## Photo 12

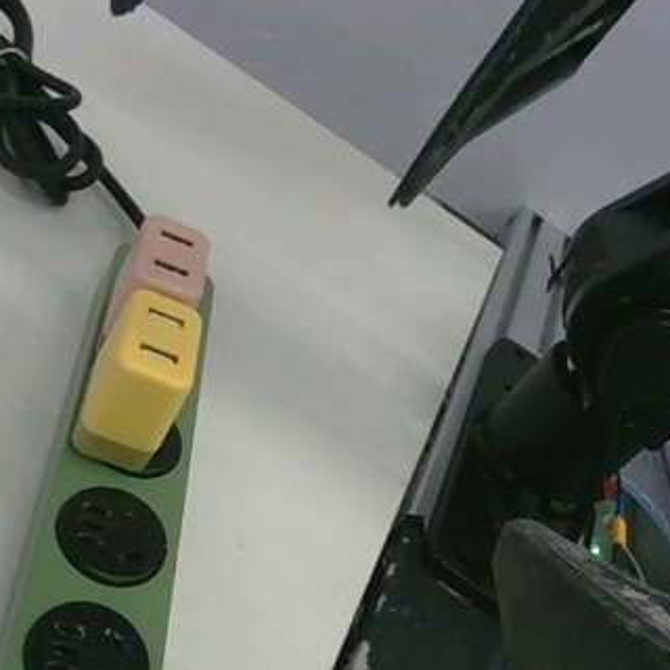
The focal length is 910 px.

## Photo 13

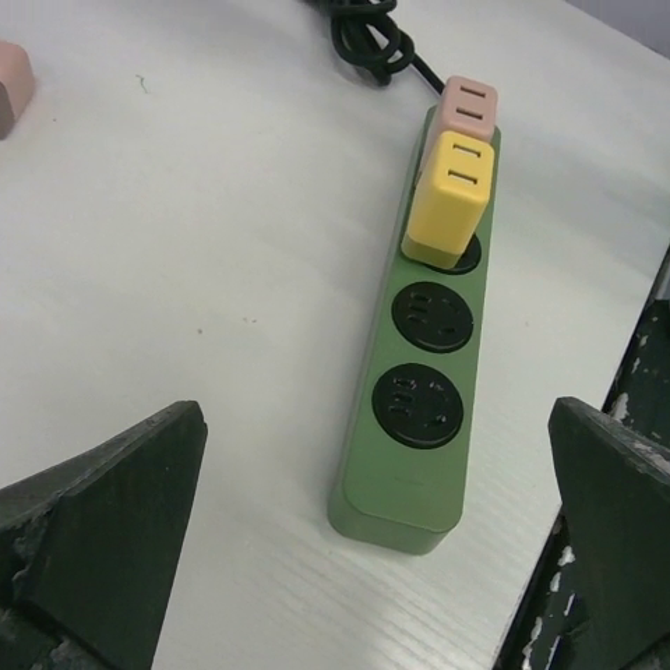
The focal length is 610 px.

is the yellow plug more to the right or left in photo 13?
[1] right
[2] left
[1] right
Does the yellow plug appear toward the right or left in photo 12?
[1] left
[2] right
[1] left
